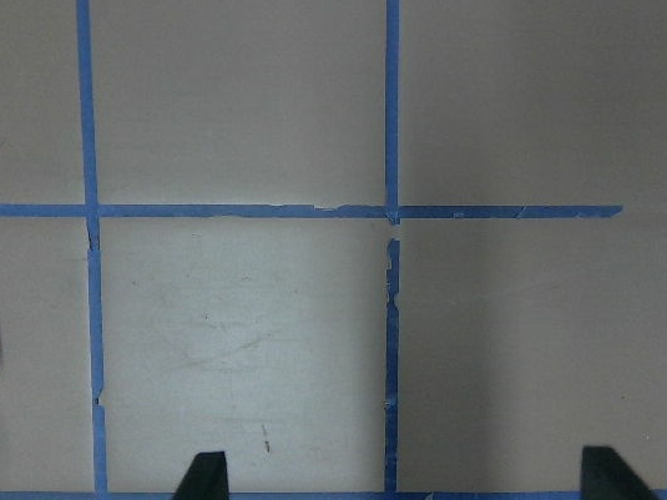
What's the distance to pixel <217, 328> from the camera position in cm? ~47.7 cm.
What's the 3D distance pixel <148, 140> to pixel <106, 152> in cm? ~3.5 cm.
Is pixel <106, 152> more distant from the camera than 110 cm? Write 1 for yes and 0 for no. 0
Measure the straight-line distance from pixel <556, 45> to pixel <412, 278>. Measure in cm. ~21.7 cm.
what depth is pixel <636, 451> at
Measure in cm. ~47.7 cm.
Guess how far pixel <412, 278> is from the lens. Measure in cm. ~47.0 cm.
